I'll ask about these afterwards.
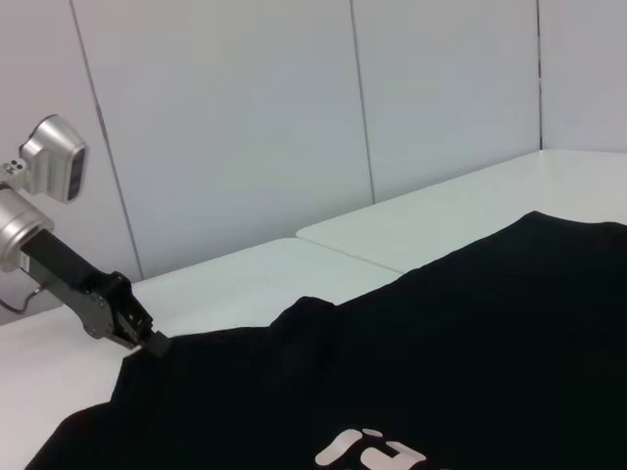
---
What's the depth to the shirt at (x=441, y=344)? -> 0.497 meters
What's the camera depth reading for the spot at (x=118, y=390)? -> 0.486 meters
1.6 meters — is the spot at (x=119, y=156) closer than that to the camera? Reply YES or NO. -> YES
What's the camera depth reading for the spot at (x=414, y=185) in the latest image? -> 1.041 meters
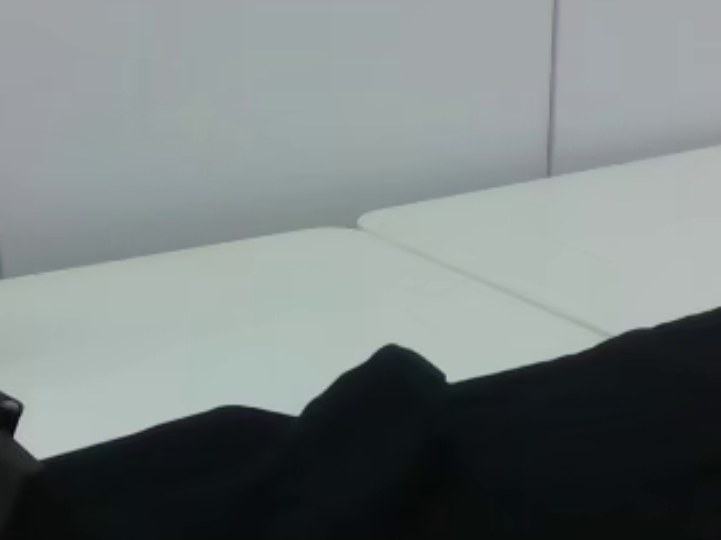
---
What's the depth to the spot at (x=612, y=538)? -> 0.472 meters
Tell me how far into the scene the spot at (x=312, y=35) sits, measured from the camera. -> 0.889 meters
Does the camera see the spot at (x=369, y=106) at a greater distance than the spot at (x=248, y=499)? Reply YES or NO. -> YES
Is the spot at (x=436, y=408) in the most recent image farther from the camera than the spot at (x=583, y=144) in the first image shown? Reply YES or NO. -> NO
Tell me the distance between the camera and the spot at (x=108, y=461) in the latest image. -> 0.518 meters
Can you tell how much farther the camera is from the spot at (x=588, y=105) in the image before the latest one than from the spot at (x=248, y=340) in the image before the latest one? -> 0.536 meters
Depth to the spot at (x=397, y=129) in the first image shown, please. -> 0.997 meters
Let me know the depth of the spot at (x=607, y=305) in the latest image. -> 0.713 meters
